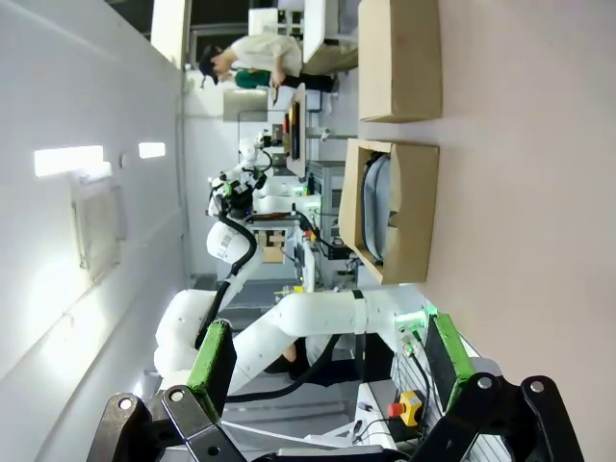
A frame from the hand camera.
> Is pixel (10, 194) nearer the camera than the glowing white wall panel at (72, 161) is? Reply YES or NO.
YES
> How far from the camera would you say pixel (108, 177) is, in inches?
approximately 112.3 inches
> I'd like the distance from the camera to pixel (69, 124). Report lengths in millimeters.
approximately 2163 millimeters
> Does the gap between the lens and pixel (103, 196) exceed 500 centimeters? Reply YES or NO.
NO
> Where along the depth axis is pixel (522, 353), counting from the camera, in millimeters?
approximately 342 millimeters
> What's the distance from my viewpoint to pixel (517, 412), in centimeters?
approximately 8.2 centimeters
